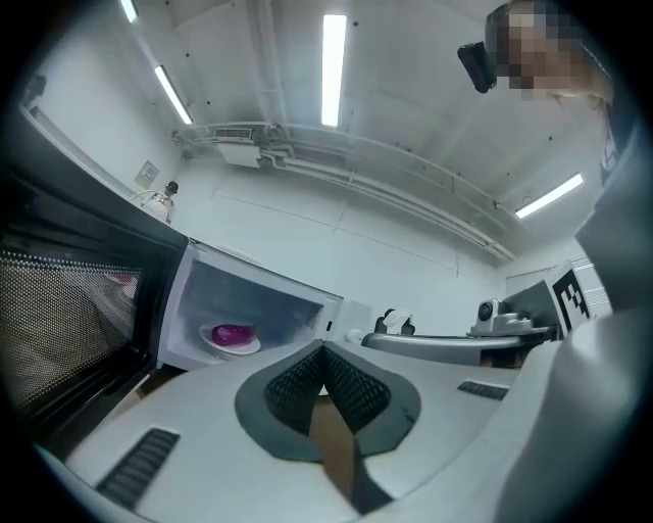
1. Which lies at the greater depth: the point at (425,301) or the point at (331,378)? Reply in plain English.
The farther one is the point at (425,301).
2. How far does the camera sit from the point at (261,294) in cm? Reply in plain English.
The depth is 50.3 centimeters.
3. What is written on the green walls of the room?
The walls are white, not green, and no writing can be made out on them.
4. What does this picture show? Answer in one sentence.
A wide fisheye view past a gripper's dark textured fingers shows an open microwave-like appliance with a purple object on a white plate inside, in a white room with ceiling lights and a person at the upper right.
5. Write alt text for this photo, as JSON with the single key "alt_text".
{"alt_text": "Fisheye view from a gripper in a white room, with an open appliance on the left and a person with a pixelated face at the upper right."}
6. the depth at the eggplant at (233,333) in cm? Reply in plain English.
Somewhere near 27.8 centimeters.
